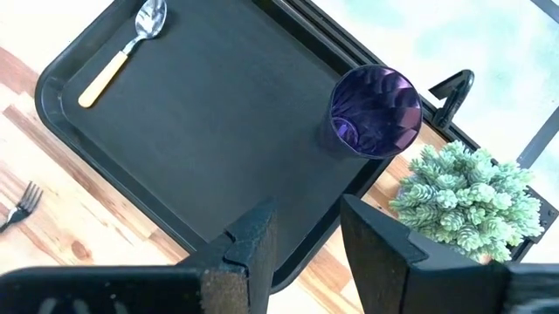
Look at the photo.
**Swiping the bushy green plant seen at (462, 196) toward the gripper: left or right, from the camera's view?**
Left.

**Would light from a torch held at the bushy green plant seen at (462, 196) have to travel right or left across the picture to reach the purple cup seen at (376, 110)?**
Left.

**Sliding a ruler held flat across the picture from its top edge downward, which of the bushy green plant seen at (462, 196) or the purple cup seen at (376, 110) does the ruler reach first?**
The purple cup.

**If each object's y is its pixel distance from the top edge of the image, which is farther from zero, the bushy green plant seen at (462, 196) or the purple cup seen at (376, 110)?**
The bushy green plant.

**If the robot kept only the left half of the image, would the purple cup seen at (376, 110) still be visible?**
No.

